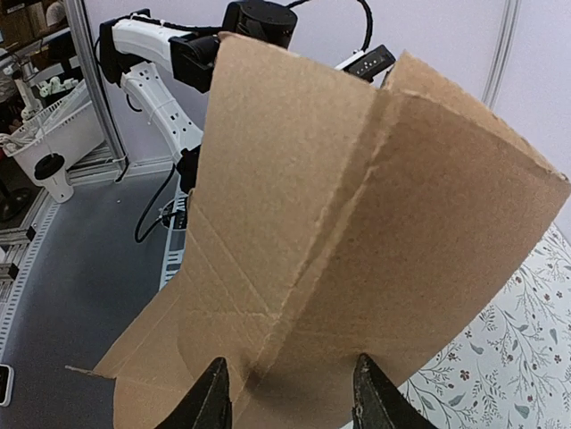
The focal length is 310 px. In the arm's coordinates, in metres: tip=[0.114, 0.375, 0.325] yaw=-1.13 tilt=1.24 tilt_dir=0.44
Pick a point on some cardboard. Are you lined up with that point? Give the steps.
Cardboard: at (361, 214)
Going straight down, the gripper lands at: (290, 369)
Error right in the picture: about 0.017 m
Error up in the picture: about 0.012 m
Picture right, in the arm's axes = (cos(yaw), sin(yaw)) = (cos(-1.13), sin(-1.13)) = (0.427, -0.904)
Picture up, in the arm's axes = (-sin(yaw), cos(yaw)) = (0.904, 0.427)
Move = error right * picture right + error up * picture up = 0.017 * (0.427, -0.904) + 0.012 * (0.904, 0.427) = (0.018, -0.010) m
New position = tip + move = (0.114, 0.375) + (0.018, -0.010) = (0.132, 0.365) m
Length of the move = sqrt(0.018^2 + (-0.010)^2) = 0.021 m
Lined up (within 0.02 m)? 0.021 >= 0.02, so no
